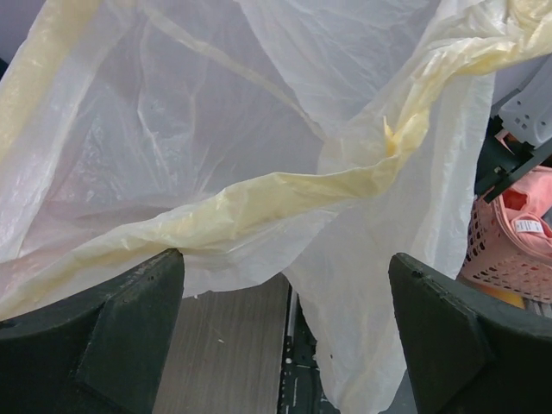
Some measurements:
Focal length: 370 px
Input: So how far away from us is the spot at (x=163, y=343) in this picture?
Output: 12.5 centimeters
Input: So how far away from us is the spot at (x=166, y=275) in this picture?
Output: 12.7 centimeters
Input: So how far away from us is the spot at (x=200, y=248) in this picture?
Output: 14.4 centimeters
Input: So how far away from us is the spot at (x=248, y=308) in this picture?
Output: 61.1 centimeters
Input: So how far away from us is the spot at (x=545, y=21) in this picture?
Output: 12.5 centimeters
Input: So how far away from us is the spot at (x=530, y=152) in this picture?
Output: 41.5 centimeters
